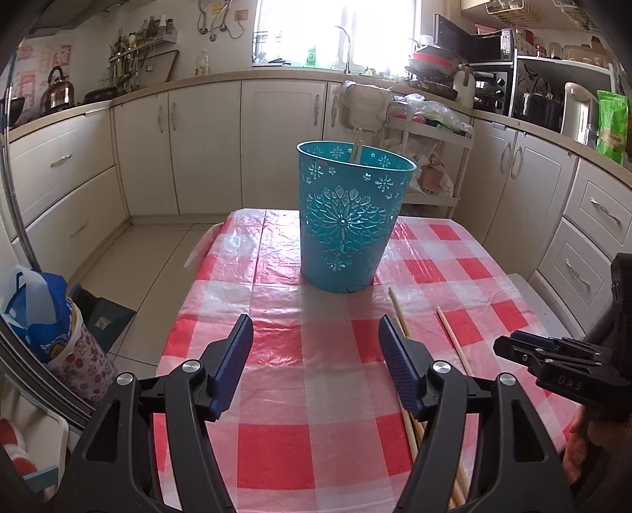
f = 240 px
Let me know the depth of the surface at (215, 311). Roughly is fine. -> Its depth is about 248 millimeters.
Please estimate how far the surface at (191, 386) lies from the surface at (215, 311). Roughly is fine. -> Somewhere around 196 millimeters.
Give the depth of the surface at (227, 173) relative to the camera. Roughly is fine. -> The camera is 1076 millimeters from the surface at (227, 173).
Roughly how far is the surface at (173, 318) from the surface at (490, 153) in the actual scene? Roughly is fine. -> Roughly 1464 millimeters.
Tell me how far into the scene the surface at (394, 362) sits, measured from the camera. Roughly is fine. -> 93 millimeters.
